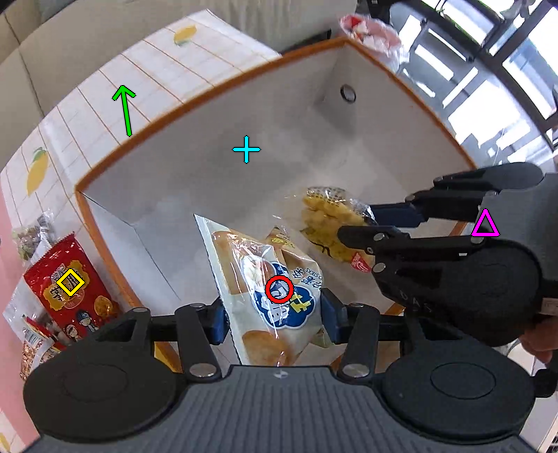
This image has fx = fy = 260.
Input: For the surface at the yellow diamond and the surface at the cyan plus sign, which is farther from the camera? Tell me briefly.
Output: the surface at the cyan plus sign
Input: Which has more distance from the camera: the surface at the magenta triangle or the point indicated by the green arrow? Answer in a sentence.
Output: I think the point indicated by the green arrow.
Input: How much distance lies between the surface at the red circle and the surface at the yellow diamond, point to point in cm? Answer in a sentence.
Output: The distance is about 21.9 cm.
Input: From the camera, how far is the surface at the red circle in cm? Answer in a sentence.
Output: It's roughly 12.9 cm from the lens.
